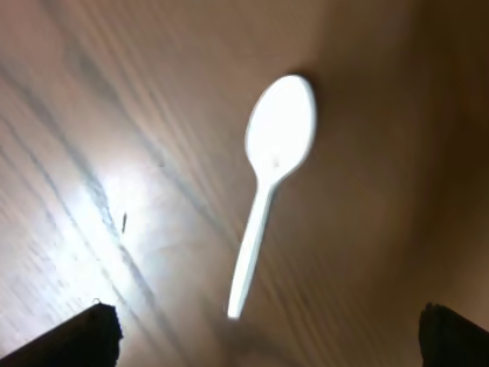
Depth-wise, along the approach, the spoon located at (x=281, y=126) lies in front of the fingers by 15 centimetres.
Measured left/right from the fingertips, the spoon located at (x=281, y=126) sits 1 centimetre right.
